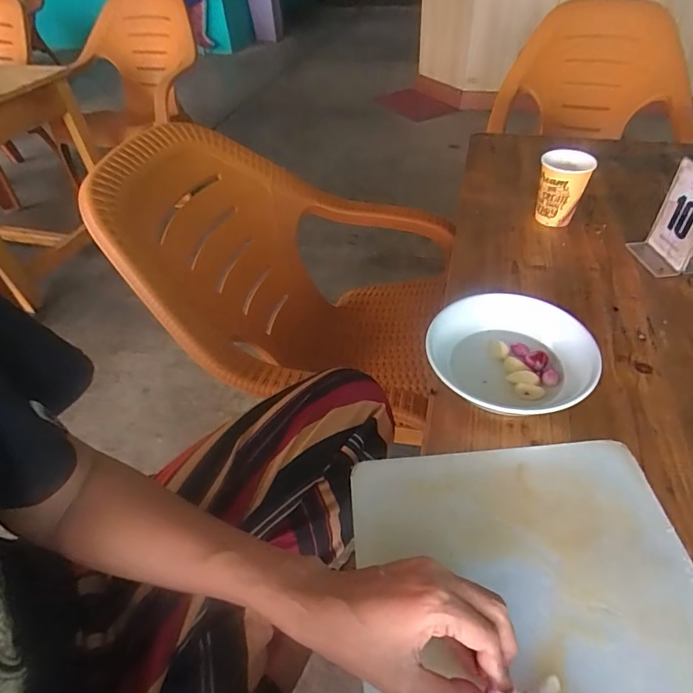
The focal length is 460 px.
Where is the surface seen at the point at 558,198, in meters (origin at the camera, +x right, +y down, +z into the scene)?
(0.301, -0.211, 0.646)

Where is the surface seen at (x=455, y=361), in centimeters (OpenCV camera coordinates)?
(11.6, 1.6, 48.0)

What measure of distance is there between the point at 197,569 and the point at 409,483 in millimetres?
177

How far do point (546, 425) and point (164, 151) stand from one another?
0.781 m

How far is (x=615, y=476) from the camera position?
37.8 centimetres

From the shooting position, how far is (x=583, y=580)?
326mm

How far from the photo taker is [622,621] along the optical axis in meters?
0.305

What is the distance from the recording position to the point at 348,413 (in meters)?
0.462

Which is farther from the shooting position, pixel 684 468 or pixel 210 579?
pixel 684 468

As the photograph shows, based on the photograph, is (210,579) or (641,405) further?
(641,405)

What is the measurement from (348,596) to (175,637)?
0.182 m

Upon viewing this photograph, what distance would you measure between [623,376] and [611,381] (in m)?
0.020

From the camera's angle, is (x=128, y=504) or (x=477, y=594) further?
(x=128, y=504)

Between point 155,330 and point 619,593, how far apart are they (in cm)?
145.6

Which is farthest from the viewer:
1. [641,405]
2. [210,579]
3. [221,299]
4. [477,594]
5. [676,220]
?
[221,299]

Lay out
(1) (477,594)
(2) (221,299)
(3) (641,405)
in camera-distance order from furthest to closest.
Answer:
1. (2) (221,299)
2. (3) (641,405)
3. (1) (477,594)

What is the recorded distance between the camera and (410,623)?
10.24 inches

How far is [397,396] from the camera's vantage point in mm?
666

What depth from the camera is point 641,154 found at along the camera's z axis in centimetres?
87.1

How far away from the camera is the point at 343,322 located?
1.096 meters

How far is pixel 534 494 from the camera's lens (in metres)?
0.374

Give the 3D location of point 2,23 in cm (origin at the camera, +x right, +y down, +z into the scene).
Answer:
(-142.0, -133.5, 197.5)

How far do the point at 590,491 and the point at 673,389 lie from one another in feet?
0.574
